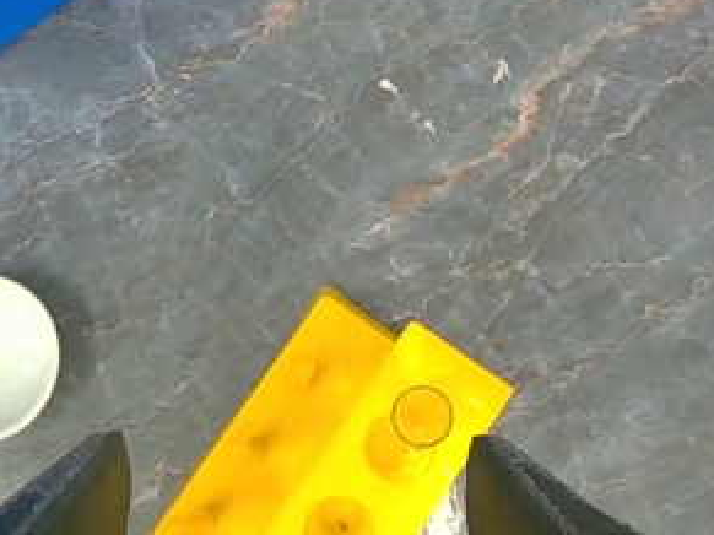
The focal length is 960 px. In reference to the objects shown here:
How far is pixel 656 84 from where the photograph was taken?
1.347 ft

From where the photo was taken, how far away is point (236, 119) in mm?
406

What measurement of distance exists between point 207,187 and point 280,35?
7.3 cm

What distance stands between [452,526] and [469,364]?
106 mm

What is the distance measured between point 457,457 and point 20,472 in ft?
0.62

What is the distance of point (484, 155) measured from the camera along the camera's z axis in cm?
40.4

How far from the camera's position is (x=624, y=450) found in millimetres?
381

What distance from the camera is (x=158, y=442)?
379 mm

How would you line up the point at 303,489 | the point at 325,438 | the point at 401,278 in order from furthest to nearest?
the point at 401,278 > the point at 325,438 > the point at 303,489

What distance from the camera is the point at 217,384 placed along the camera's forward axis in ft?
1.26

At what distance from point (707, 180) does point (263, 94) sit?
0.19 meters

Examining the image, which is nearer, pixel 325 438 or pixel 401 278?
pixel 325 438

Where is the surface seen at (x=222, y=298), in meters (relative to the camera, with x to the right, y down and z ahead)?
(-0.055, 0.013, 0.391)

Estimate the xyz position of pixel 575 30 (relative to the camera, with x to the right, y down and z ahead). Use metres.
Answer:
(0.092, -0.099, 0.415)

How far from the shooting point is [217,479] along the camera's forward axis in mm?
363

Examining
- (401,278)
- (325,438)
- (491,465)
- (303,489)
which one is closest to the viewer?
(491,465)

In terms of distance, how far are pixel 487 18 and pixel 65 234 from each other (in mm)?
200

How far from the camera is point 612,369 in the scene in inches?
15.26

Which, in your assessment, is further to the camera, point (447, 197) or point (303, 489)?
point (447, 197)

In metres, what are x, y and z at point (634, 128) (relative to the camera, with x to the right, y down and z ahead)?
(0.114, -0.057, 0.407)

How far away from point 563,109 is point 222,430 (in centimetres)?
19.3

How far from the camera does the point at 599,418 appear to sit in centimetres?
38.4
